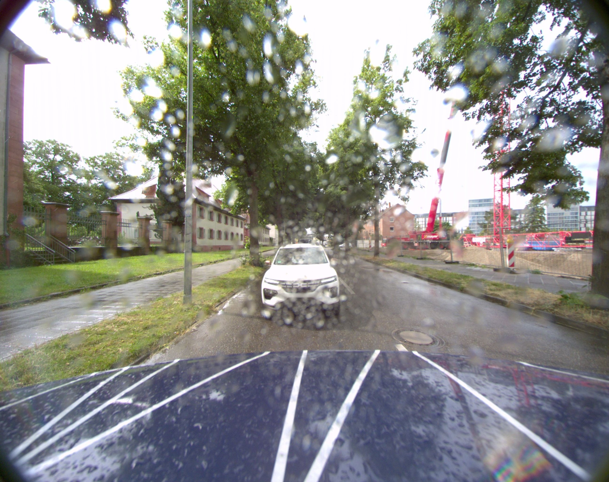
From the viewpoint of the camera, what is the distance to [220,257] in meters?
17.6

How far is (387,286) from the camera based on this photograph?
8.13m

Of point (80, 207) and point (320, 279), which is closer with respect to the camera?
point (320, 279)

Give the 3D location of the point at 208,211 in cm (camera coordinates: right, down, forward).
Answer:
(-1488, -485, 3290)

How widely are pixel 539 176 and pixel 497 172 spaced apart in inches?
32.6

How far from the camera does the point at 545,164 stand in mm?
5209

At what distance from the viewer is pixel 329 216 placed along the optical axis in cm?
4397

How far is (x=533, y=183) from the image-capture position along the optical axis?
20.2 feet

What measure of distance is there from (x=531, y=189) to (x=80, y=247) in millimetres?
23453

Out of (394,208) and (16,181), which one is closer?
(16,181)

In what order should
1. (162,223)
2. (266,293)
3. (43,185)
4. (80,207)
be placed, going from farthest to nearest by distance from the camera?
(80,207) → (43,185) → (162,223) → (266,293)

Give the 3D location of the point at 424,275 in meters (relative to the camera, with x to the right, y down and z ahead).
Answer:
(5.24, 1.42, 9.39)

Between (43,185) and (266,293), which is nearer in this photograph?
(266,293)

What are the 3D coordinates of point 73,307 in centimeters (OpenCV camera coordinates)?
(-565, 155, 519)

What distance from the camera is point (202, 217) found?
31297 mm

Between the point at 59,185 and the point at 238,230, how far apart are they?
26241 millimetres

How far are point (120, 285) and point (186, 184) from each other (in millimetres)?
4941

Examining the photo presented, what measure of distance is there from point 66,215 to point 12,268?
3.96 m

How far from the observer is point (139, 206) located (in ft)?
94.7

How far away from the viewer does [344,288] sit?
7.47 meters

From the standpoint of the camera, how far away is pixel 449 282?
26.3ft

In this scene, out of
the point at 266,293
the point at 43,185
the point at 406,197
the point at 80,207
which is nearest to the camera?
the point at 266,293

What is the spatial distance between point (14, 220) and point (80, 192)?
27440 millimetres
